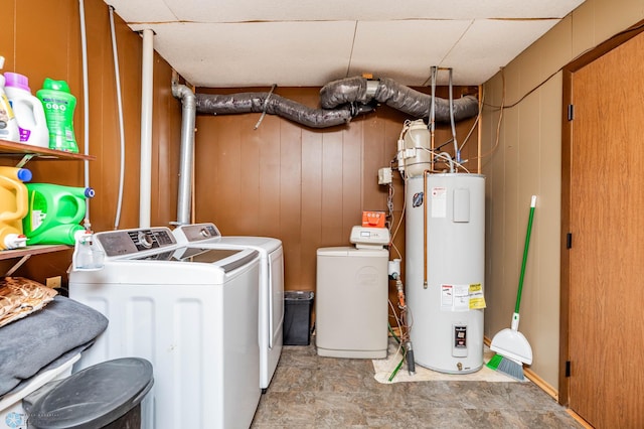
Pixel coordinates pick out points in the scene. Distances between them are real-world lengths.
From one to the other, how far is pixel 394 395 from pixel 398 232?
1.39m

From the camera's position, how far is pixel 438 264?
2.26 meters

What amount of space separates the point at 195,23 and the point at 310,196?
1577 millimetres

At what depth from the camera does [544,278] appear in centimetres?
205

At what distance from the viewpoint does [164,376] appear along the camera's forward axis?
1.27 meters

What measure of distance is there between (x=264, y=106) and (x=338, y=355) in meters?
2.20

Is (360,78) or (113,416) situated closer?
(113,416)

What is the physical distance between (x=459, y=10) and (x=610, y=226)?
1.43 m

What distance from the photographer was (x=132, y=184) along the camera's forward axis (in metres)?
2.03

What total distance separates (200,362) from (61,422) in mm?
452

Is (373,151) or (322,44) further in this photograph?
(373,151)

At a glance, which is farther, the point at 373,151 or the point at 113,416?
the point at 373,151

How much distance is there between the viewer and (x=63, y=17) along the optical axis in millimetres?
1493

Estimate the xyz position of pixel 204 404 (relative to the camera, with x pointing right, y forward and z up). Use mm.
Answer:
(-464, 1252, -751)

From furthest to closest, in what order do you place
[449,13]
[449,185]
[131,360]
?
[449,185], [449,13], [131,360]

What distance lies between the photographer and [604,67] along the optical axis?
64.0 inches

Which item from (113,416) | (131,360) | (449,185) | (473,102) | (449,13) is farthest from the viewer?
(473,102)

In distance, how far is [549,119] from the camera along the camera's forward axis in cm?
203

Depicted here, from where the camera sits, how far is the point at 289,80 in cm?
281

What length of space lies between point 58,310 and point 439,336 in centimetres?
218

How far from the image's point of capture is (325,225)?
117 inches

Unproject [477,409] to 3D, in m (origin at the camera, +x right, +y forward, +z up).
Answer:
(0.92, 1.86, -1.15)

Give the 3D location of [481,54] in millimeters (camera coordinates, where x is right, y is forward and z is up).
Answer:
(1195, 2371, 1195)
